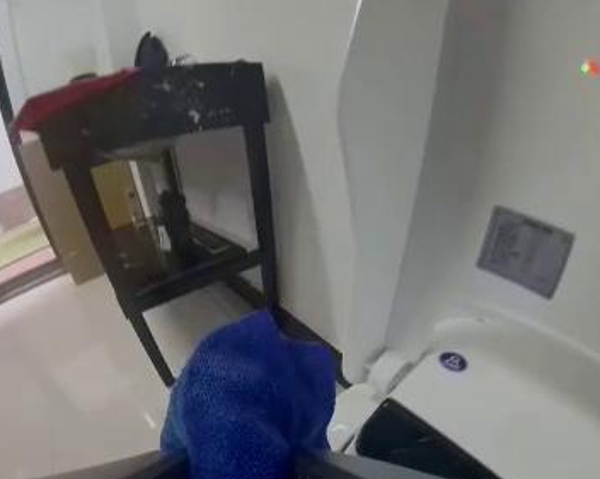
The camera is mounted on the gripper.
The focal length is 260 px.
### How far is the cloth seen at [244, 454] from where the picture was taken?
~0.073 m

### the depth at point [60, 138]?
~0.383 m

